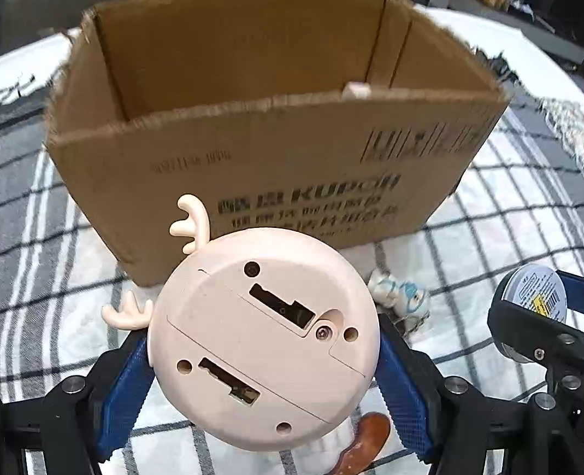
Report the depth value at the open brown cardboard box at [268, 117]. 4.7 inches
How do point [360, 172] and point [7, 152] compare, which is closer to the camera? point [360, 172]
Range to point [317, 201]? 7.2 inches
What's the extra depth of point [298, 132] beyond point [9, 409]? 3.0 inches
Kindly provide the distance between point [380, 258] and the open brown cardboard box at [268, 117]. 6.9 inches
What depth would a depth sensor at the camera report for point [380, 258]? 10.4 inches
